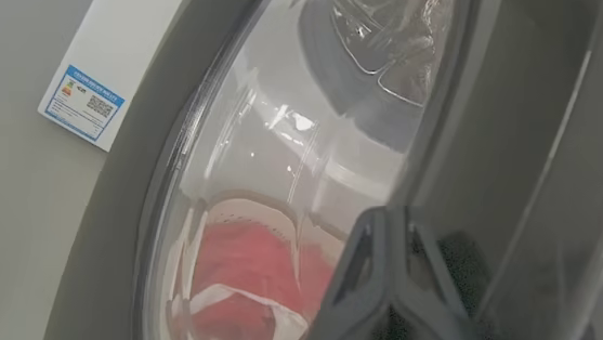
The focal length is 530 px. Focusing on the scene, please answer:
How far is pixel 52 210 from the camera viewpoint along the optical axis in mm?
701

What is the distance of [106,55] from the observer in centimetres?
63.3

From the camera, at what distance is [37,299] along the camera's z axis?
0.651 meters

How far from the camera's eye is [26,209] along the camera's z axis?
0.687 m

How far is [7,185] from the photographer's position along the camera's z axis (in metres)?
0.687

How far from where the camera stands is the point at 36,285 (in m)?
0.655

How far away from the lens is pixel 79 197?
0.725 meters
